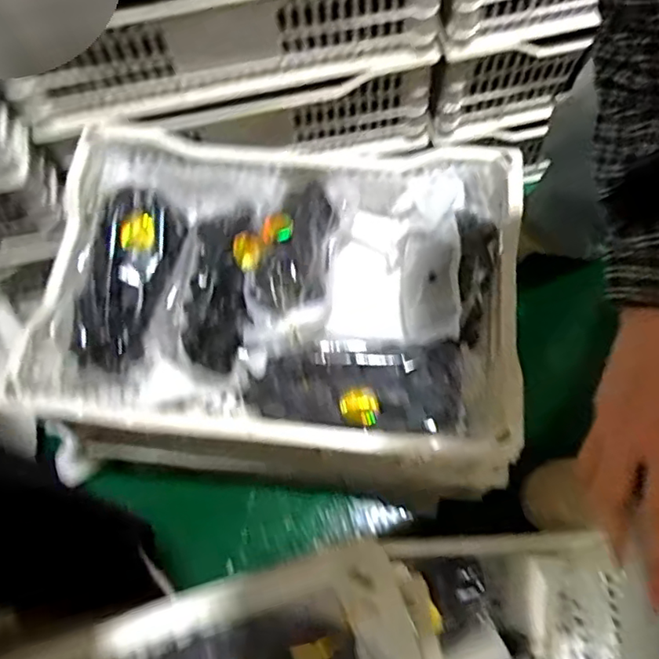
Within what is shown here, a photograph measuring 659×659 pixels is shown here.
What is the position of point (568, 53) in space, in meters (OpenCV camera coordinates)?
(0.317, -0.366, 0.792)

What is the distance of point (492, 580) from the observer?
0.774 m

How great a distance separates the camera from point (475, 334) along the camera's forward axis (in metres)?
0.687

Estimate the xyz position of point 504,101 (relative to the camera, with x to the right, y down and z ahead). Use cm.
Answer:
(25.1, -32.6, 85.5)

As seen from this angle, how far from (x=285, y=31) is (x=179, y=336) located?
1.196ft

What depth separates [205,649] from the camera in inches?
16.92

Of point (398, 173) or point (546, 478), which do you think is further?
point (546, 478)

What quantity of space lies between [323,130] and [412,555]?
573 millimetres

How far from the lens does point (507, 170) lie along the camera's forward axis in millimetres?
672

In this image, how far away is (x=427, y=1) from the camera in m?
0.678

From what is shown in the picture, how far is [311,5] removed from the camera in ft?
2.137

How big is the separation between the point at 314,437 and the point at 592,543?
0.344 m

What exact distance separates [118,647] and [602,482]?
320 mm

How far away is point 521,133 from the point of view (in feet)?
2.986

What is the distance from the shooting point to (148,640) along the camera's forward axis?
0.395 metres

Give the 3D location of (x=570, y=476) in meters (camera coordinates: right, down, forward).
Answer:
(0.316, 0.193, 0.780)

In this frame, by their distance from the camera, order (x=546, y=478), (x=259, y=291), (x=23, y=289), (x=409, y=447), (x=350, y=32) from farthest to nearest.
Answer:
(x=23, y=289) → (x=546, y=478) → (x=350, y=32) → (x=259, y=291) → (x=409, y=447)

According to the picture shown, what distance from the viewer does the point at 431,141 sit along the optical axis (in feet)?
2.894

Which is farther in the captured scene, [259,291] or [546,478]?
[546,478]

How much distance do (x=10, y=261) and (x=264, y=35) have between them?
0.453 meters

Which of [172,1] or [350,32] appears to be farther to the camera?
[350,32]

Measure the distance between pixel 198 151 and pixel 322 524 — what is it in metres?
0.519

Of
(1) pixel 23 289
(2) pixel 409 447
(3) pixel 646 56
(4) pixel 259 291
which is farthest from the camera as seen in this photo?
(1) pixel 23 289
